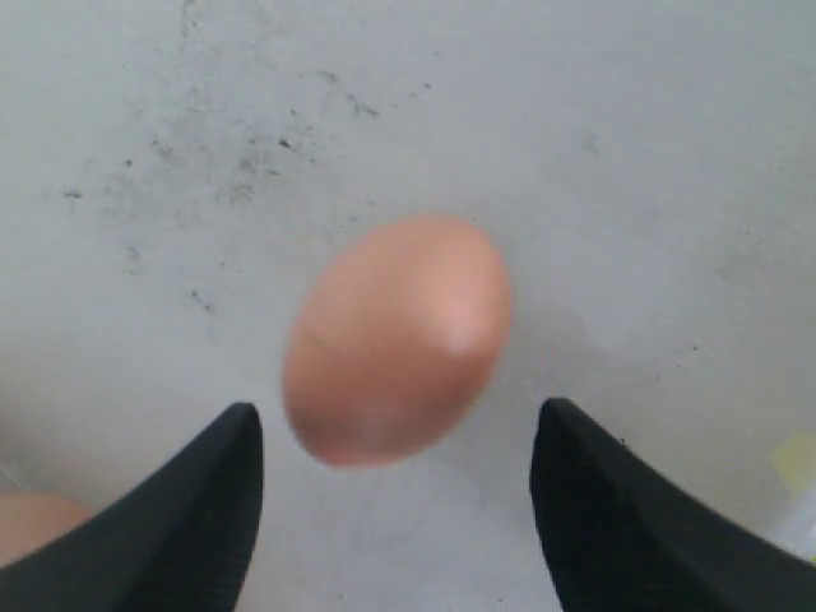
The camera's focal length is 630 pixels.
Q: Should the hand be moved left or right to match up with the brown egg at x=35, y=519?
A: Left, as far as I can tell.
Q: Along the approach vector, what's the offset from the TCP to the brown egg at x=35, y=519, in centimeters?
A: The brown egg at x=35, y=519 is 2.3 centimeters ahead.
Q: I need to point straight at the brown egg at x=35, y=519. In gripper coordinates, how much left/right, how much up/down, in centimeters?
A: Go 8.8 centimeters to the left and 3.6 centimeters down.
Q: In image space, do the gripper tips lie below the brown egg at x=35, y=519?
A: No.
